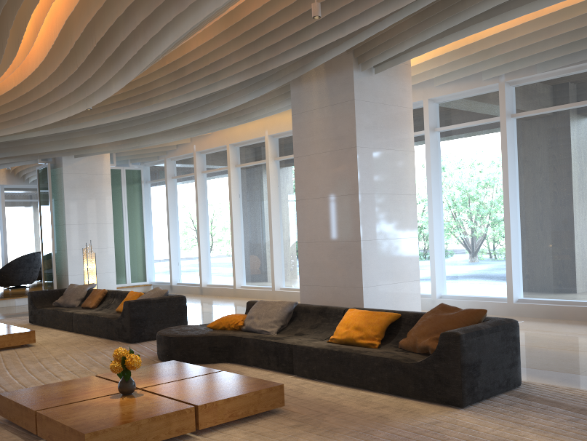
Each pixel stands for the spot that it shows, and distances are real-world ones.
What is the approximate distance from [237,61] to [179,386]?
4.88 metres

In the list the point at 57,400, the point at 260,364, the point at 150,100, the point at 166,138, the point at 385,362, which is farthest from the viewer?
the point at 166,138

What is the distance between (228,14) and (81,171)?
9391 mm

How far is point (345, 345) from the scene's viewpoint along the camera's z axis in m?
6.04

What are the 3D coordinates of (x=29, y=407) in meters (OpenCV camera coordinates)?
(-1.89, 1.33, 4.55)

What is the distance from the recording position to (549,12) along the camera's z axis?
7.96 m

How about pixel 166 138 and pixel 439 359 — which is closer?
pixel 439 359

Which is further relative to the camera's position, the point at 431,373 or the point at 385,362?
the point at 385,362

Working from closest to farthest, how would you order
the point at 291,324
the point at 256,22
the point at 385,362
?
the point at 385,362
the point at 291,324
the point at 256,22

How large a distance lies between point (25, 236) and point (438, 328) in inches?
793

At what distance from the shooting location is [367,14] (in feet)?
22.1

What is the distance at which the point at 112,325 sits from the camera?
29.2ft

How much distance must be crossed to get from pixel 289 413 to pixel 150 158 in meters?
13.3

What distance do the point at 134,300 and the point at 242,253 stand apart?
6287 millimetres

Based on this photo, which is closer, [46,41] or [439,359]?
[439,359]

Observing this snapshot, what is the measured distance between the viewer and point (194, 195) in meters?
16.3

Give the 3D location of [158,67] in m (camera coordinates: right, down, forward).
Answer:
(-2.01, -2.27, 9.65)

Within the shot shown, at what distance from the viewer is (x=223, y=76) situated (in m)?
9.05

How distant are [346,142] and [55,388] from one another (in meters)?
5.07

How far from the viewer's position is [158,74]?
986 cm

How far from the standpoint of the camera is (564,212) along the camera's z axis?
30.4ft

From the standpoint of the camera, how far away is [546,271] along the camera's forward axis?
946 cm

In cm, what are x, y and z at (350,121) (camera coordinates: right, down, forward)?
(77, -131, 868)
